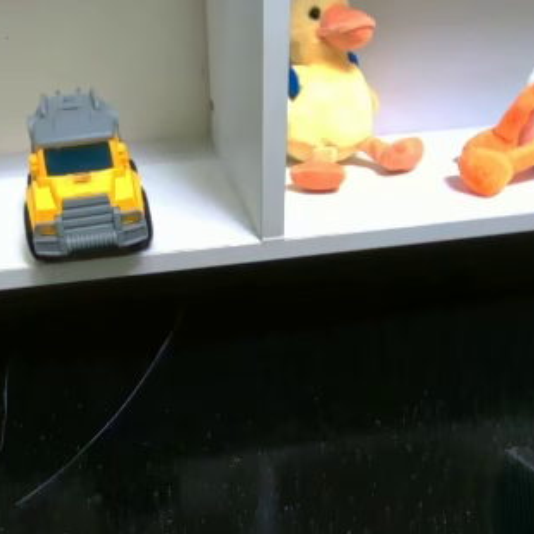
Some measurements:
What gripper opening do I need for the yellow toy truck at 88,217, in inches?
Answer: About 2.1 in, judging by the image.
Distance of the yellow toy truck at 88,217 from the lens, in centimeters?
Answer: The camera is 26.7 cm from the yellow toy truck at 88,217.
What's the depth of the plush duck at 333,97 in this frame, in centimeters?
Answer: About 34.6 cm from the camera.
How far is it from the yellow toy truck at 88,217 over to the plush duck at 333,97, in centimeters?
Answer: ~18.1 cm
